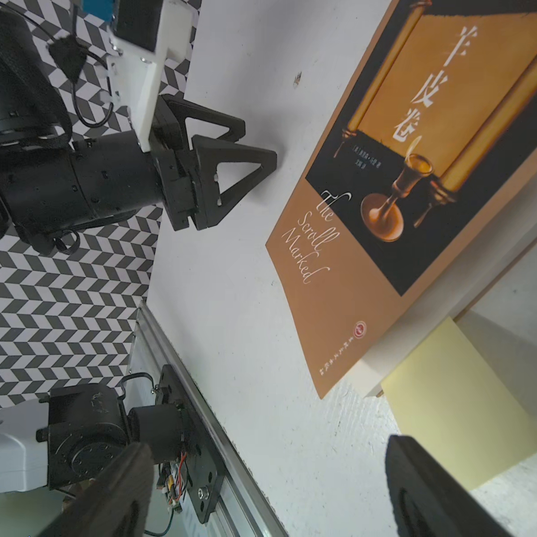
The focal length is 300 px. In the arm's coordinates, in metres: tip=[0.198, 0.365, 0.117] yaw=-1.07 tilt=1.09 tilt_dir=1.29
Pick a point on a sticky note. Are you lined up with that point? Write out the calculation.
Sticky note: pixel (454, 405)
Where the gripper would land, going straight down: (238, 447)
Gap right in the picture ≈ 0.023 m
Gap up in the picture ≈ 0.005 m
Picture right, in the arm's axes = (cos(yaw), sin(yaw)) = (cos(-1.07), sin(-1.07)) = (0.480, -0.877)
Picture up, in the arm's axes = (-sin(yaw), cos(yaw)) = (0.877, 0.480)
Move = gap right × picture right + gap up × picture up = 0.023 × (0.480, -0.877) + 0.005 × (0.877, 0.480) = (0.015, -0.018) m
Goal = tip + move = (0.198, 0.365) + (0.015, -0.018) = (0.213, 0.347) m
Length of the move = √(0.015² + (-0.018)²) = 0.023 m
Lined up (within 0.02 m)? 0.023 ≥ 0.02, so no
